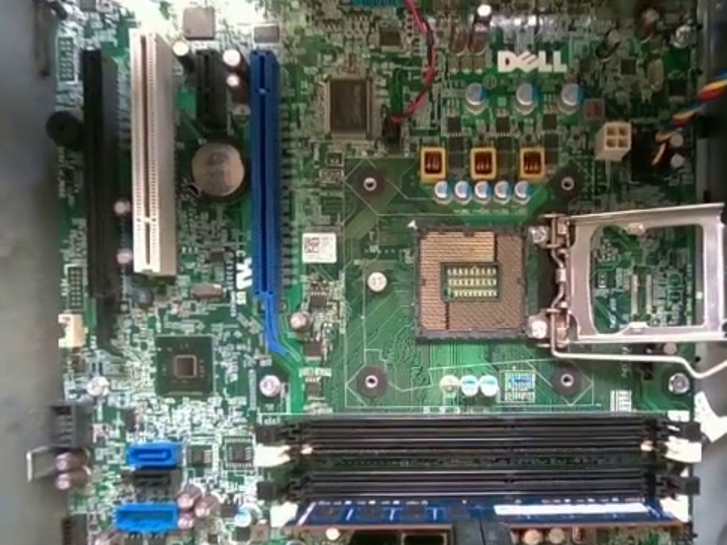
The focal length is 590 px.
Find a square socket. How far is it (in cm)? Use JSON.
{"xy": [471, 282], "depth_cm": 22.6}
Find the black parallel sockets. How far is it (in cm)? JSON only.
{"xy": [468, 442], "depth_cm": 22.4}
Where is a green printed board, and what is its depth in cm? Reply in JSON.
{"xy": [391, 345], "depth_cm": 22.8}
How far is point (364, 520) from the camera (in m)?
0.211
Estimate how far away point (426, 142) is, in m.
0.225
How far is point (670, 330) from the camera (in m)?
0.209
